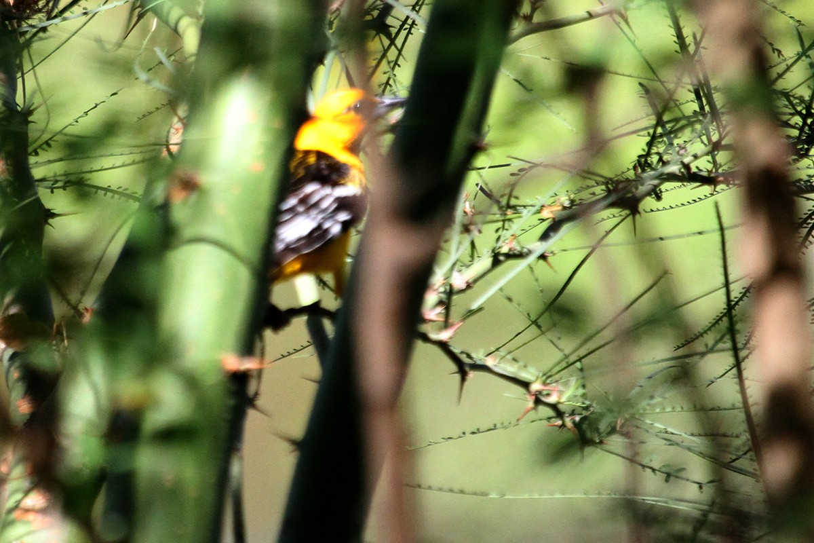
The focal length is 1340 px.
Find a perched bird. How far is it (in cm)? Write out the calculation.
Pixel: (325, 188)
Edge pixels: (300, 273), (353, 89)
Size in the image = sqrt((353 - 300)^2 + (273 - 89)^2) = 191 px
True size: about 9.8 cm
Distance = focal length * true size / size in the image = 1340 * 9.8 / 191 = 68.8 cm
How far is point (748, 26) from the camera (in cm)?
32.9
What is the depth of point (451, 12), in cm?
39.1
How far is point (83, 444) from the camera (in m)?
0.379
